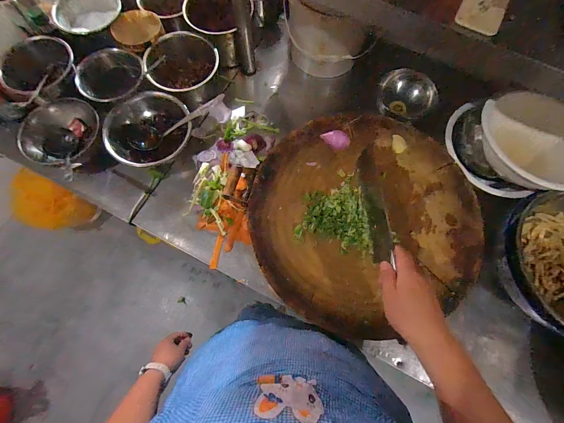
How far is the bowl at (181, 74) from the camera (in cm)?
66.1
